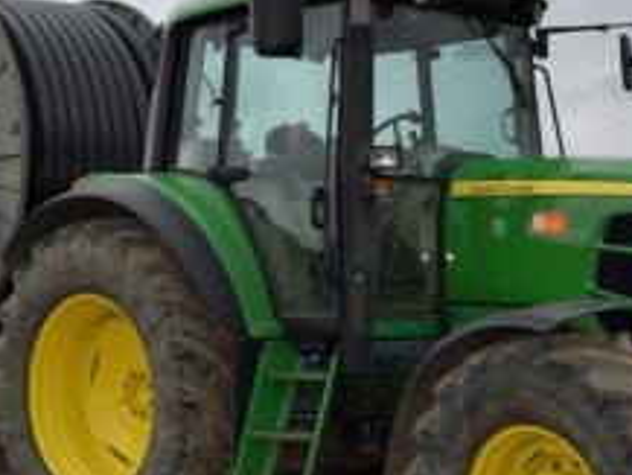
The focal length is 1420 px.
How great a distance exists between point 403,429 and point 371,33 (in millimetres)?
1584

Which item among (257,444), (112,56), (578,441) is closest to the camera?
(578,441)

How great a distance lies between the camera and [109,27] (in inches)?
336

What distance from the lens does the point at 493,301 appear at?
5762mm

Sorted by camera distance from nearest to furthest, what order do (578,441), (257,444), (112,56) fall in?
(578,441) → (257,444) → (112,56)

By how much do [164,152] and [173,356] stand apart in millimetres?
1195

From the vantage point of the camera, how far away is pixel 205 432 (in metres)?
5.87

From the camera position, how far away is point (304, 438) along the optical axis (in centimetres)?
570

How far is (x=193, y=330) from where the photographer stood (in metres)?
6.00

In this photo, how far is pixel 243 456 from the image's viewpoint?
19.1 feet

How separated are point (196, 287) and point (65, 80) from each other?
8.13 ft

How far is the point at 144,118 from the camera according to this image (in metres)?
8.32

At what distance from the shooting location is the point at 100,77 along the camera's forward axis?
8.21 metres

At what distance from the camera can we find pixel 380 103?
593 cm

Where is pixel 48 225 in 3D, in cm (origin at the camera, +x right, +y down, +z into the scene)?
(-133, -6, 696)

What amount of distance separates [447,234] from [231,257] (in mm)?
889

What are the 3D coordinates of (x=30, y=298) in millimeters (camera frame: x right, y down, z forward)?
(-1365, 292, 6701)

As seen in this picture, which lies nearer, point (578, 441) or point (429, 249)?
point (578, 441)

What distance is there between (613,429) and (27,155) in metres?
4.16

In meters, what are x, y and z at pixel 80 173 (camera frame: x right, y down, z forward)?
(-1.34, -0.37, 8.03)

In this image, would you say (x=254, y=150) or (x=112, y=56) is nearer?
(x=254, y=150)

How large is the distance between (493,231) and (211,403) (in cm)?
135
